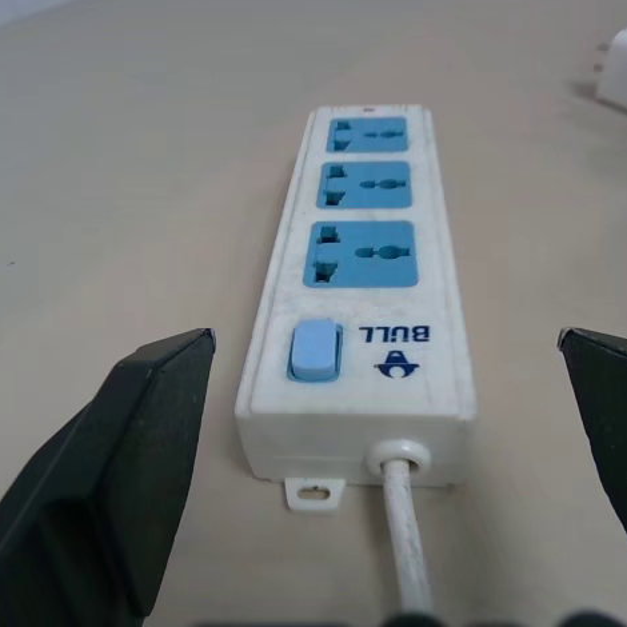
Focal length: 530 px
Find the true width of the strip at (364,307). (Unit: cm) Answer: About 6 centimetres
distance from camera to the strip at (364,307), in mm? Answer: About 142 millimetres
